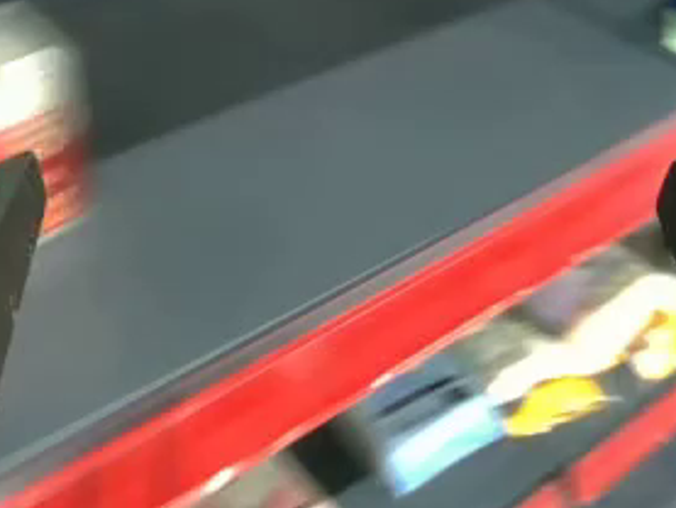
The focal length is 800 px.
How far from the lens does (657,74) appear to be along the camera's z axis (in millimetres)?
462

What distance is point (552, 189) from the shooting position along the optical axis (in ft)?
1.282

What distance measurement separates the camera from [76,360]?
0.317m

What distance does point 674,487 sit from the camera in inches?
45.74

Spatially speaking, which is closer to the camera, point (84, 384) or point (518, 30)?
point (84, 384)

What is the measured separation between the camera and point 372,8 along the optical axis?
521 millimetres

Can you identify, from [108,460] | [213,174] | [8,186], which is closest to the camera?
[8,186]

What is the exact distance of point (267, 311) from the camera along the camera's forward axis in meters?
0.332

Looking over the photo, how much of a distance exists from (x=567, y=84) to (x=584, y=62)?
28mm

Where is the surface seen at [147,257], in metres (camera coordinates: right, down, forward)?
(-0.085, 0.002, 0.354)

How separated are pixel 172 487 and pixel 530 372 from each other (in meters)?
0.534

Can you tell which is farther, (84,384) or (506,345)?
(506,345)

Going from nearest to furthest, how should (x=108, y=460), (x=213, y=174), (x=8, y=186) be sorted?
1. (x=8, y=186)
2. (x=108, y=460)
3. (x=213, y=174)

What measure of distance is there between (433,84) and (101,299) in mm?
225

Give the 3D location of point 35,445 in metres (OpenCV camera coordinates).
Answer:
(-0.111, 0.070, 0.291)

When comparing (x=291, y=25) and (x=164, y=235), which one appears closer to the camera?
(x=164, y=235)

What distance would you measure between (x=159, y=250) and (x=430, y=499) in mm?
470

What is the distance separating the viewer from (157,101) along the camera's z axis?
0.441 meters

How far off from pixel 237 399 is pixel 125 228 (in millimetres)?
103

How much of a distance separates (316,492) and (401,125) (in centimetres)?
42.0

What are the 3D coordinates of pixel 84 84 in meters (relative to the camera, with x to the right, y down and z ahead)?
(-0.146, -0.097, 0.451)

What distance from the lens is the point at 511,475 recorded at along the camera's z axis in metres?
0.760

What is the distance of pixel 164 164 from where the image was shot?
0.401m
